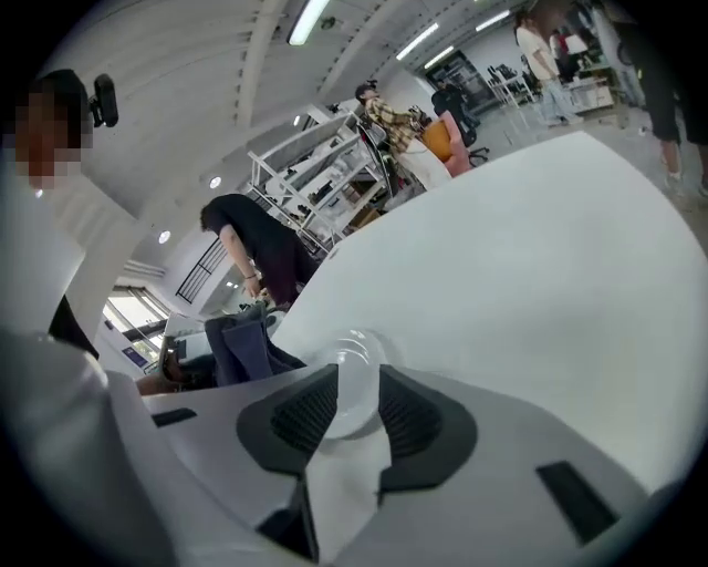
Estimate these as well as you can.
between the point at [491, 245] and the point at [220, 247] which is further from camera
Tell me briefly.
I'd go with the point at [220, 247].
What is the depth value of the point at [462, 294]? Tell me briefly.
Looks like 6.0 inches.
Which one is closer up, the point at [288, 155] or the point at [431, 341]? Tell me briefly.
It's the point at [431, 341].
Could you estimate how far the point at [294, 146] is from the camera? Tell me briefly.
The point at [294, 146] sits about 76.9 inches away.
